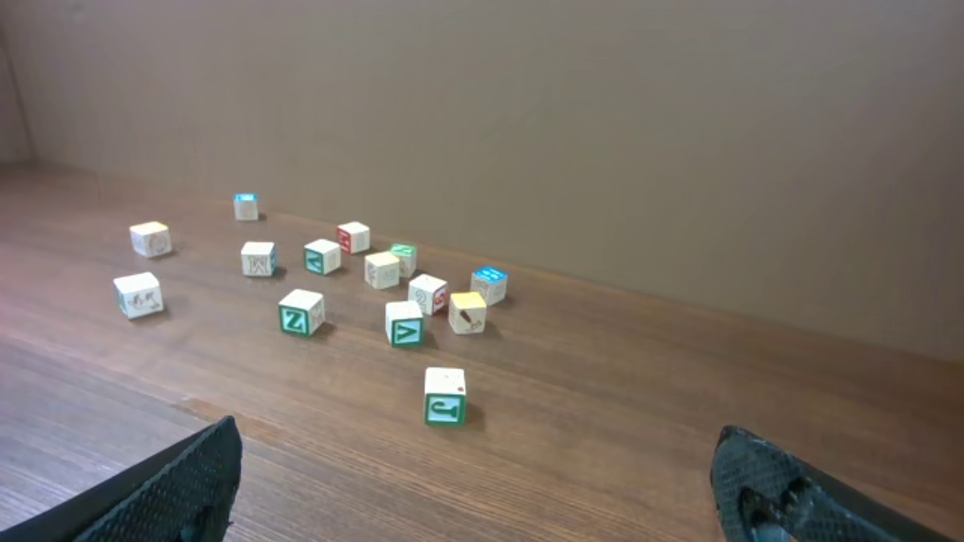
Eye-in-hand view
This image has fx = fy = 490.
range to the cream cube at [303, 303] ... 446 millimeters
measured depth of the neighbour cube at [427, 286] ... 502 millimeters
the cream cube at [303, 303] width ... 40 millimeters
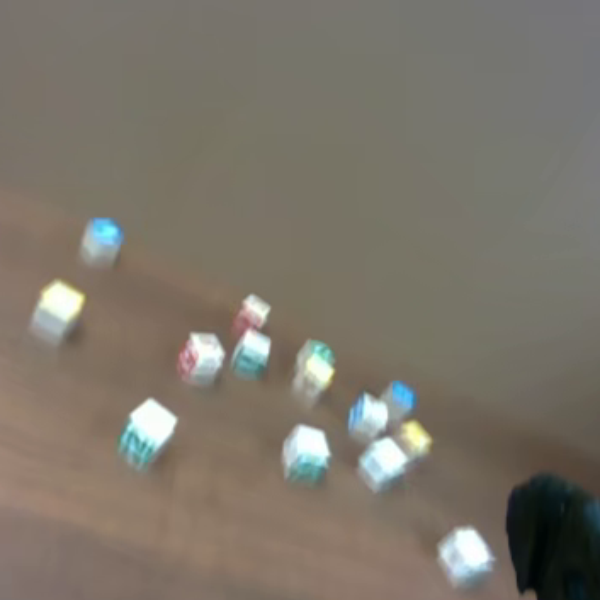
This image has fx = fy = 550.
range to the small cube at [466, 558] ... 484 millimeters
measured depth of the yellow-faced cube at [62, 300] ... 474 millimeters
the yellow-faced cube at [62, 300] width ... 36 millimeters
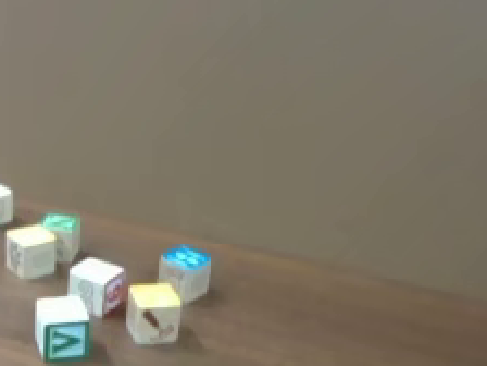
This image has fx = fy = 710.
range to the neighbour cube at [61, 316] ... 443 millimeters
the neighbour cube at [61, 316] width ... 34 millimeters
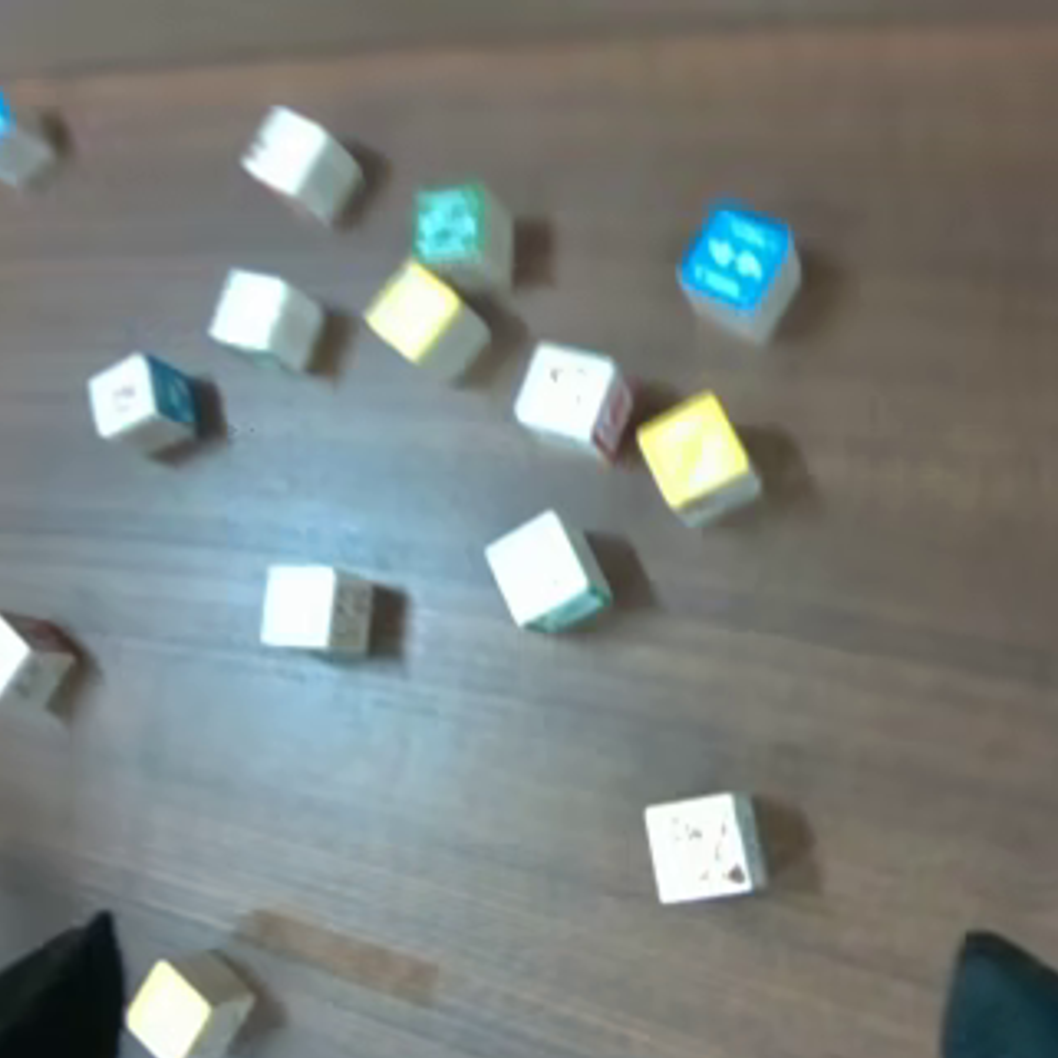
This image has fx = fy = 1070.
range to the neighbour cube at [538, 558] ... 374 millimeters
